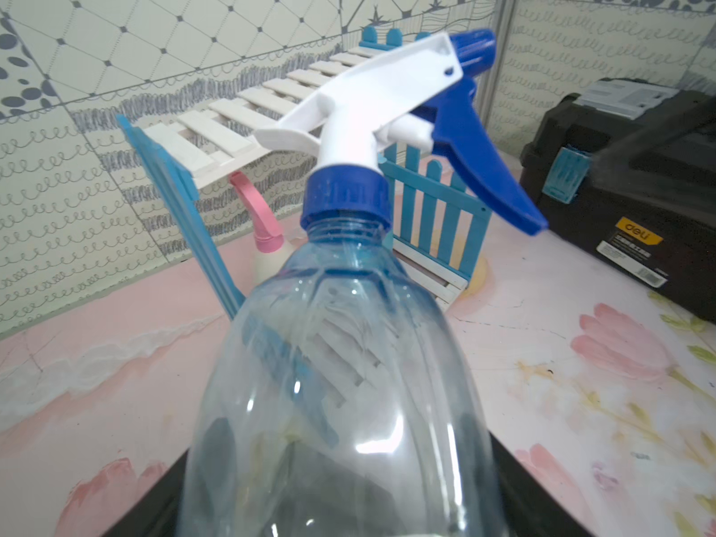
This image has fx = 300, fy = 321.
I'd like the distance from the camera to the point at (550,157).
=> 48 cm
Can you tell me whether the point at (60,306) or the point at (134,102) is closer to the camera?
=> the point at (134,102)
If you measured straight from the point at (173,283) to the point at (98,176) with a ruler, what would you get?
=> 18 cm
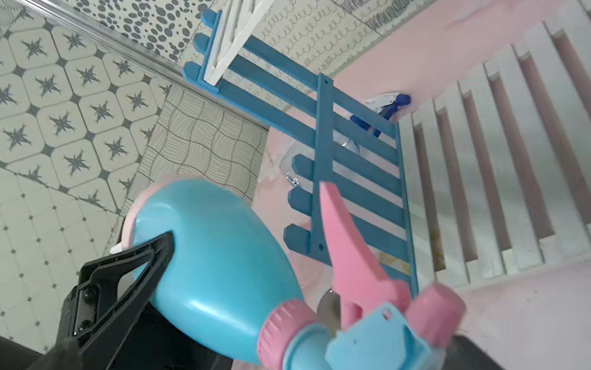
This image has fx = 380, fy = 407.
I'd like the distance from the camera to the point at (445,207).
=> 41 cm
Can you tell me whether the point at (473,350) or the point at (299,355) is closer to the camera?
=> the point at (473,350)
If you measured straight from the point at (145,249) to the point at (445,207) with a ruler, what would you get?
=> 30 cm
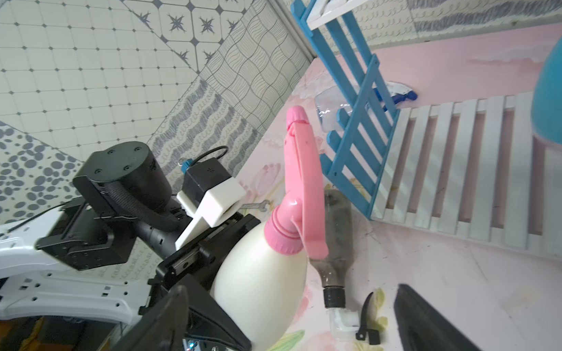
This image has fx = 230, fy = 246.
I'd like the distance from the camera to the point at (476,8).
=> 42 cm
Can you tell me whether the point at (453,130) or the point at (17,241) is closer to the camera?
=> the point at (17,241)
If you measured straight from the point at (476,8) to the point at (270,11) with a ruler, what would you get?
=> 56 cm
